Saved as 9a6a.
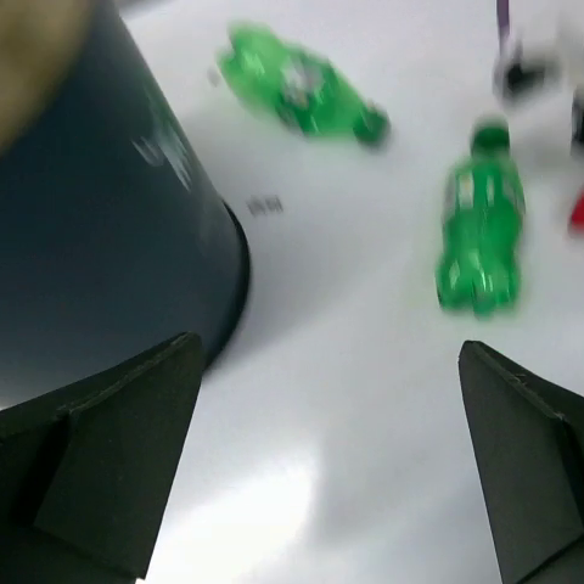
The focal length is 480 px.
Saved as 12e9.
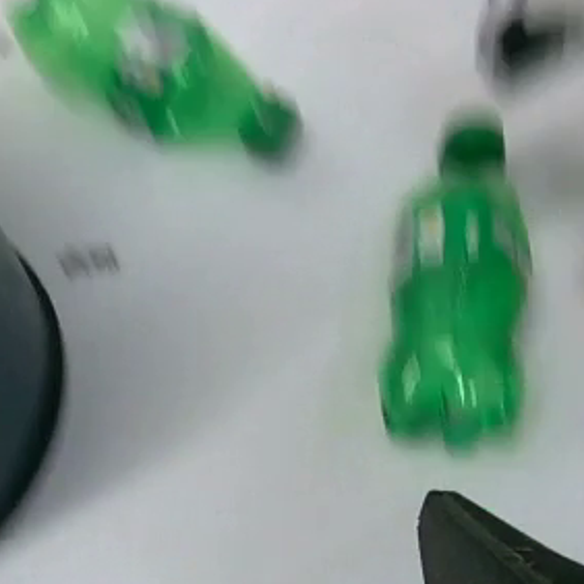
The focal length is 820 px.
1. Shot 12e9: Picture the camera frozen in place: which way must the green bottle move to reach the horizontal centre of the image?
left
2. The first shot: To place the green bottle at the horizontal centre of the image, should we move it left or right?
left
